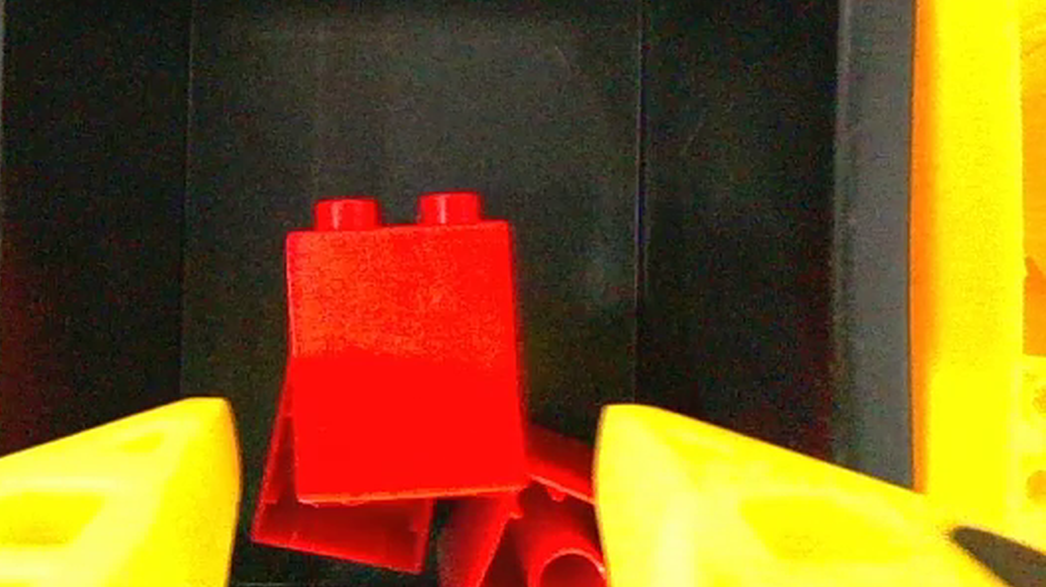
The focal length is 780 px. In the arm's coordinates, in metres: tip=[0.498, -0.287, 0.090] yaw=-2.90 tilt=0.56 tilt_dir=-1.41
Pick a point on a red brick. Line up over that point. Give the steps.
Red brick: at (398, 356)
Where the gripper would land: (413, 416)
Error right in the image ≈ -0.003 m
Error up in the image ≈ 0.009 m
Image right, in the arm's axes = (cos(yaw), sin(yaw)) = (cos(-2.90), sin(-2.90)) = (-0.971, -0.239)
Image up, in the arm's axes = (-sin(yaw), cos(yaw)) = (0.239, -0.971)
Move = error right × image right + error up × image up = -0.003 × (-0.971, -0.239) + 0.009 × (0.239, -0.971) = (0.005, -0.008) m
New position = tip + move = (0.498, -0.287) + (0.005, -0.008) = (0.503, -0.295) m
Distance to move = √(0.005² + (-0.008)²) = 0.009 m
Lined up already (within 0.02 m)? 0.009 < 0.02, so yes
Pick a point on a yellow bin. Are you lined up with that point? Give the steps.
Yellow bin: at (967, 230)
Where the gripper would land: (413, 416)
Error right in the image ≈ 0.064 m
Error up in the image ≈ 0.027 m
Image right, in the arm's axes = (cos(yaw), sin(yaw)) = (cos(-2.90), sin(-2.90)) = (-0.971, -0.239)
Image up, in the arm's axes = (-sin(yaw), cos(yaw)) = (0.239, -0.971)
Move = error right × image right + error up × image up = 0.064 × (-0.971, -0.239) + 0.027 × (0.239, -0.971) = (-0.056, -0.042) m
New position = tip + move = (0.498, -0.287) + (-0.056, -0.042) = (0.442, -0.329) m
Distance to move = √((-0.056)² + (-0.042)²) = 0.070 m
Lined up (within 0.02 m)? 0.070 ≥ 0.02, so no
